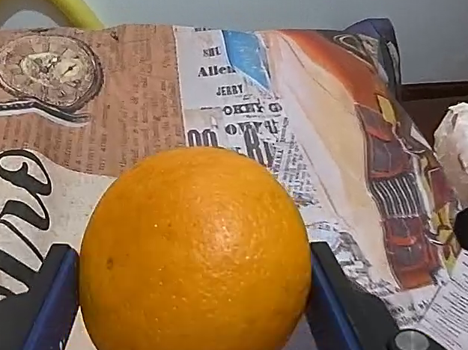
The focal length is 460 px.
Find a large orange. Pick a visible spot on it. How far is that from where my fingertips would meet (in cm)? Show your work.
Where the fingertips would meet: pixel (191, 254), depth ≈ 13.1 cm
Large orange: pixel (197, 258), depth ≈ 9.0 cm
Forward = object depth - fingertip depth = 9.0 - 13.1 = -4.1 cm
Right of the fingertips ≈ 0.1 cm
Down from the fingertips ≈ -1.0 cm
Total distance = √(forward² + right² + down²) = √((-4.1)² + 0.1² + (-1.0)²) = 4.2 cm
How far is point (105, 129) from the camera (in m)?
0.456
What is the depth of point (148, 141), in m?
0.458
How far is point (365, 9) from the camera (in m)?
1.503
